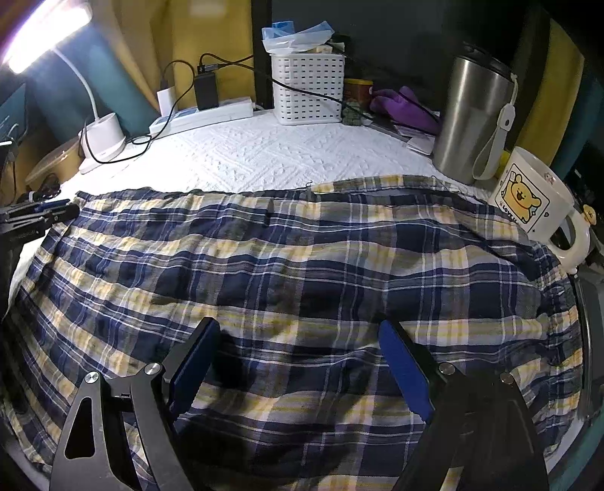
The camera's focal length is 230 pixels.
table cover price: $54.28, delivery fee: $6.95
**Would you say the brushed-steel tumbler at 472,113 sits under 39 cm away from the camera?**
yes

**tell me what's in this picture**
a robot gripper is over a navy and yellow plaid garment or cloth spread on a white-covered table, with a lamp, a basket, a steel tumbler and a mug around it.

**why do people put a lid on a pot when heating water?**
it keeps the heat in so the water boils faster.

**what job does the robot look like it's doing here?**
probably folding or flattening fabric

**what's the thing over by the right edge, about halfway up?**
a white mug with a yellow bear on it

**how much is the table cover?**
$54.28

